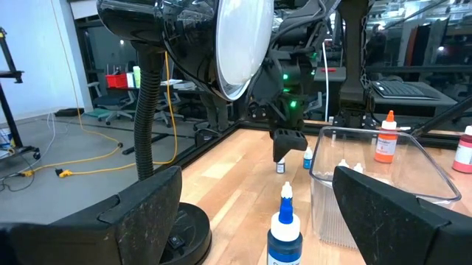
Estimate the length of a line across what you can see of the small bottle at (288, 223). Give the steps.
True size ≈ 2.6 cm
Edge pixels: (272, 223), (300, 224)
Size in pixels = √((300 - 272)² + (224 - 223)²) = 28 px
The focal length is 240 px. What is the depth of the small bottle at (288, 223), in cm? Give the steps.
Depth = focal length × true size / size in pixels = 240 × 2.6 / 28 = 22.3 cm
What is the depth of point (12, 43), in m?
2.799
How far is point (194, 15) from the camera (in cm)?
18.3
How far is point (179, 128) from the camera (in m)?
2.585
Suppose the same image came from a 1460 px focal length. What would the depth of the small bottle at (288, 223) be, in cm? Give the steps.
Depth = focal length × true size / size in pixels = 1460 × 2.6 / 28 = 135.6 cm
